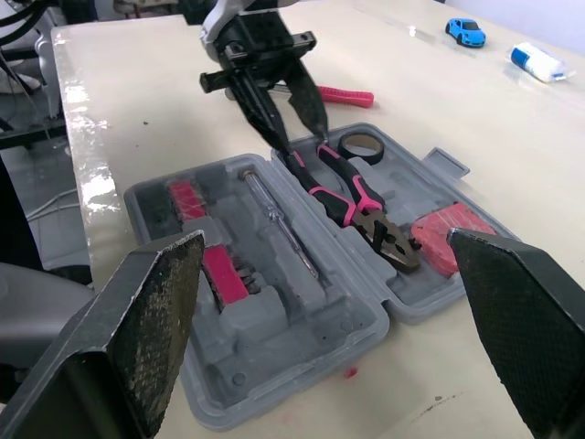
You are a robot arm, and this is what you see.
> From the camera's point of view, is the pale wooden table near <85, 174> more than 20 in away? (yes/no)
No
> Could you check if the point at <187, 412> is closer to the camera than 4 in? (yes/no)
No
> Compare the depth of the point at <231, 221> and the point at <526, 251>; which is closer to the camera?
point at <526, 251>
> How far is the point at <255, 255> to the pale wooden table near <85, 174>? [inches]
7.7
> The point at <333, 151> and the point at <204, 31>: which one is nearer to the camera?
point at <204, 31>
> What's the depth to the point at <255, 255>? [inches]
10.1
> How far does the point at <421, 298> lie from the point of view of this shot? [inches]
9.5
